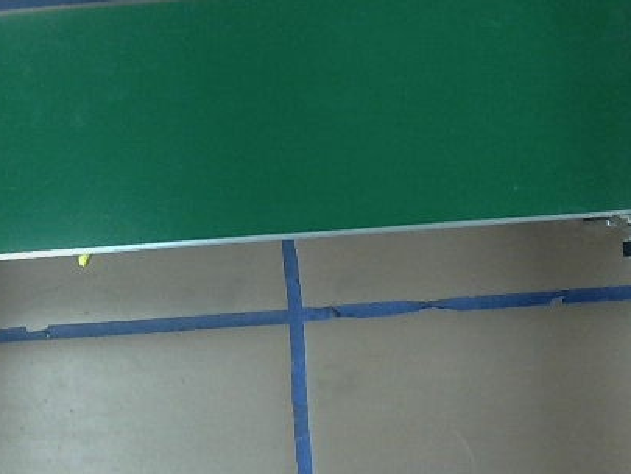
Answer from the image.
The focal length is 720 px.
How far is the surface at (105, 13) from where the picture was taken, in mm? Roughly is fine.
approximately 443 mm

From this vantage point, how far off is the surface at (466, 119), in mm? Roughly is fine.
approximately 435 mm

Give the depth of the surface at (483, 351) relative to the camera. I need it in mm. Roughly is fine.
approximately 498 mm

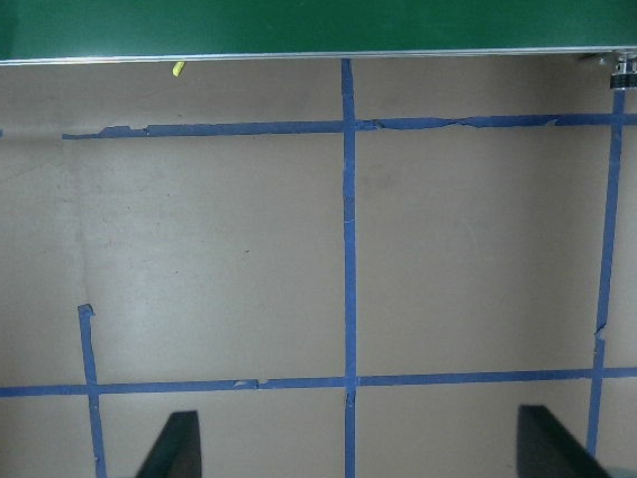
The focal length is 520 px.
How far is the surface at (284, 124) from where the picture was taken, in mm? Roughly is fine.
approximately 458 mm

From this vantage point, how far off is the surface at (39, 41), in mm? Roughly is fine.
approximately 369 mm

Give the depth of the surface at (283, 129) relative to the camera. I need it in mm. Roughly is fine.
approximately 458 mm

